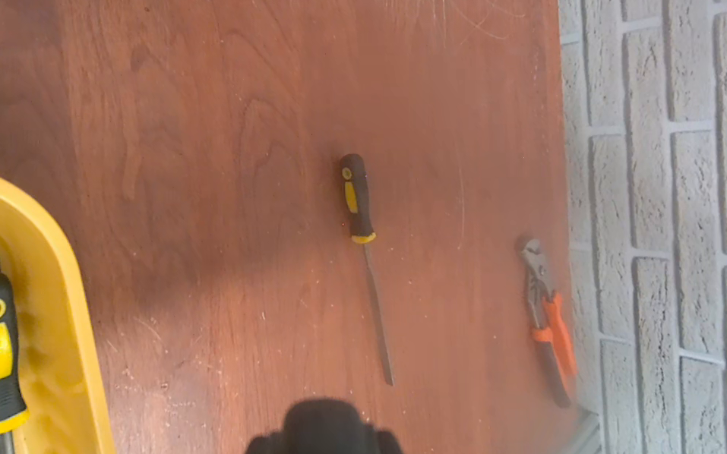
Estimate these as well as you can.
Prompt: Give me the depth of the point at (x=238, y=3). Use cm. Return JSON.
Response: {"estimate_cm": 29.8}

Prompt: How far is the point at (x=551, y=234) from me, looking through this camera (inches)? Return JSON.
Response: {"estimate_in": 25.5}

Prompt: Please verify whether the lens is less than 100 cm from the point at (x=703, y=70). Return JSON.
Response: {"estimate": true}

